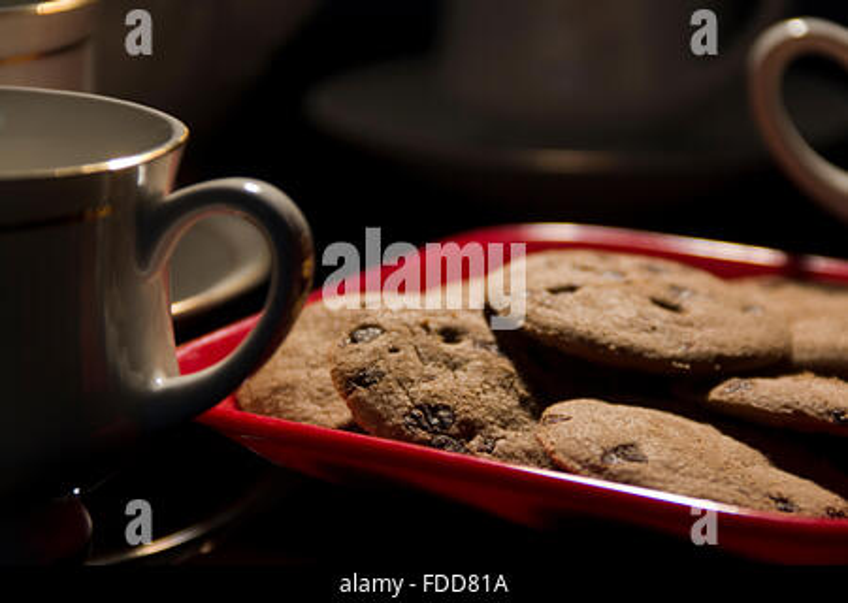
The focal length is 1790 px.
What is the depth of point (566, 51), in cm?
55.6
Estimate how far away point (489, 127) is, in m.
0.577
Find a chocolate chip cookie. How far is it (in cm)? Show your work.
Location: (643, 315)
Endpoints: (489, 293), (786, 342)
Apparent size = √((786 − 489)² + (342 − 293)²) = 301 px
Real size ≈ 6.1 cm
Distance = focal length × real size / apparent size = 1790 × 6.1 / 301 = 36.3 cm
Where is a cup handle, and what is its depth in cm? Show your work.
Location: (277, 300)
Endpoints: (195, 415), (251, 179)
Apparent size = √((251 − 195)² + (415 − 179)²) = 243 px
Real size ≈ 4.3 cm
Distance = focal length × real size / apparent size = 1790 × 4.3 / 243 = 31.7 cm
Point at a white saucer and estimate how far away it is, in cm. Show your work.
Location: (217, 264)
Endpoints: (172, 304), (257, 230)
Apparent size = √((257 − 172)² + (304 − 230)²) = 113 px
Real size ≈ 2.7 cm
Distance = focal length × real size / apparent size = 1790 × 2.7 / 113 = 42.8 cm
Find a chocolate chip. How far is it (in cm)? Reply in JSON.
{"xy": [430, 417], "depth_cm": 33.9}
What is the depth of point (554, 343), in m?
0.349
